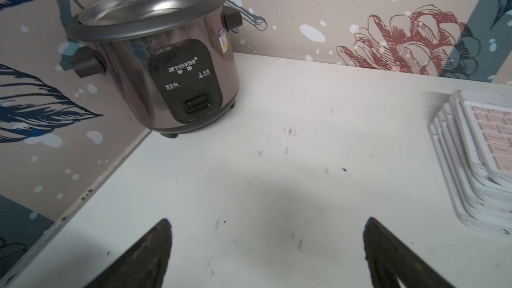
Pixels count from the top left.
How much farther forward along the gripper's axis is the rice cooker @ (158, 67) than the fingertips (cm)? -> approx. 16.0 cm
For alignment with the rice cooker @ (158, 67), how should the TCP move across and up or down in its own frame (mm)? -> left 123 mm, then up 35 mm
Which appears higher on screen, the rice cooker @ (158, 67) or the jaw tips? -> the rice cooker @ (158, 67)
